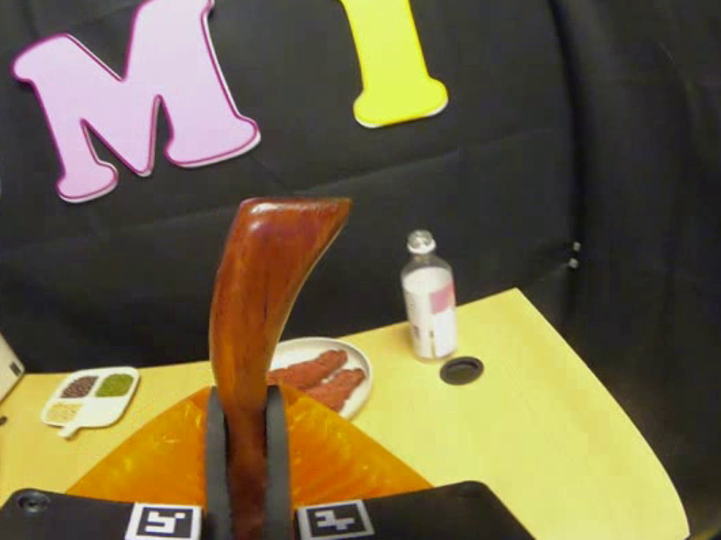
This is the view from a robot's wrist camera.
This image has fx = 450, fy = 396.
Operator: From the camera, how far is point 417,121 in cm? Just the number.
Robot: 65.6
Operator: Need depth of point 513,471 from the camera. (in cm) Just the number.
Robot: 37.7
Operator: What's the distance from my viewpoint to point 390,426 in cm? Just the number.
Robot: 48.2
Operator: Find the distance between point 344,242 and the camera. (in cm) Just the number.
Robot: 72.3
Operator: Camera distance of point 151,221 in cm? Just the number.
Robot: 64.7
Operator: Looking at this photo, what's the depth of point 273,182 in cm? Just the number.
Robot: 65.5
